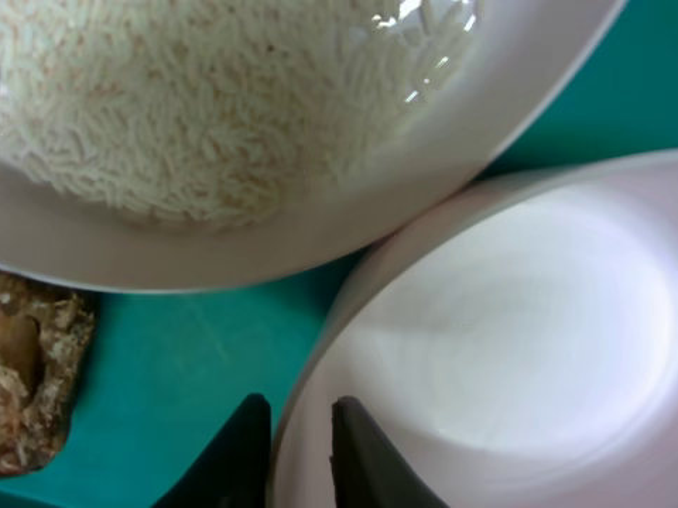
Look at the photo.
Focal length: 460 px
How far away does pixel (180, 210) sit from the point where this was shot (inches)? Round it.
Around 4 in
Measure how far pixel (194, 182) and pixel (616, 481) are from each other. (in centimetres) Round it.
Around 14 cm
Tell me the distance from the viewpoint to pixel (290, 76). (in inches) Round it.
Around 4 in
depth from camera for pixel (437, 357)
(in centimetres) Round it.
Around 13 cm
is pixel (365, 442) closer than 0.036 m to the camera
No
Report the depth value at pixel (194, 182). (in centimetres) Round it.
Around 10 cm
